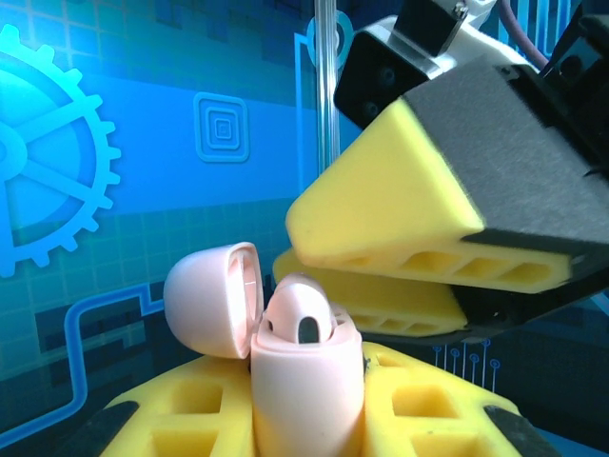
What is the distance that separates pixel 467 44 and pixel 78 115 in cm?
50.1

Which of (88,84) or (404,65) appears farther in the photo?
(88,84)

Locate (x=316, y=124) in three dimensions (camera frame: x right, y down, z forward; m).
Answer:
(0.027, -0.233, 0.834)

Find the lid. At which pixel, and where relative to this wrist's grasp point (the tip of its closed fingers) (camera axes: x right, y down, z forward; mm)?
(214, 298), offset (-19, -20, -20)

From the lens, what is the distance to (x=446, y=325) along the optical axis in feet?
0.388

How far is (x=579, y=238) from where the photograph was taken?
0.071 m

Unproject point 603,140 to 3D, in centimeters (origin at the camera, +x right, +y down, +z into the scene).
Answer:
(7.8, -2.3, 9.5)

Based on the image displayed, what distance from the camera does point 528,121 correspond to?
0.084m

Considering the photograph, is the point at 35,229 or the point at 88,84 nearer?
the point at 35,229

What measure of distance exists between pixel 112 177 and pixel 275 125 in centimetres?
33.8

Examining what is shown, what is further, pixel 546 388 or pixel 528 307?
pixel 546 388

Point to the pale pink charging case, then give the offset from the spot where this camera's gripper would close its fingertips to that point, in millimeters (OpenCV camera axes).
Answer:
(306,401), offset (-1, -5, -31)

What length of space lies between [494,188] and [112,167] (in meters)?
0.545

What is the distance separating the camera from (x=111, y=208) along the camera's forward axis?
518 millimetres

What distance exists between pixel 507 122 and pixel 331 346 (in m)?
0.063

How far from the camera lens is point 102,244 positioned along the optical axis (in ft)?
1.677

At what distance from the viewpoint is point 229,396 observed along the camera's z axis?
68 millimetres

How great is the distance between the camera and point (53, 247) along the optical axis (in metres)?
0.467

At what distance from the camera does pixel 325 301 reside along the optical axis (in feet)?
0.234
